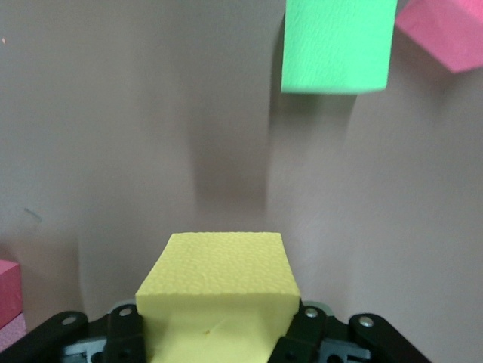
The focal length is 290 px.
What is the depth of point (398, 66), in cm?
21.9
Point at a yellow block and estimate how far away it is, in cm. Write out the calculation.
Pixel: (216, 300)
Edge pixels: (136, 297), (299, 297)
Span in the image = 299 - 136 = 163 px
Actual span ≈ 6.0 cm
Distance = focal length · actual span / span in the image = 290 · 6.0 / 163 = 10.7 cm
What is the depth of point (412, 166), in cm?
23.5
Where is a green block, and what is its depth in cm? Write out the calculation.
Pixel: (337, 41)
Edge pixels: (284, 46), (390, 46)
Span in the image = 390 - 284 = 106 px
Actual span ≈ 5.9 cm
Distance = focal length · actual span / span in the image = 290 · 5.9 / 106 = 16.1 cm
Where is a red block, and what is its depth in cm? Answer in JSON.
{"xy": [12, 286], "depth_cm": 29.8}
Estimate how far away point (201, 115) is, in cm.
24.4
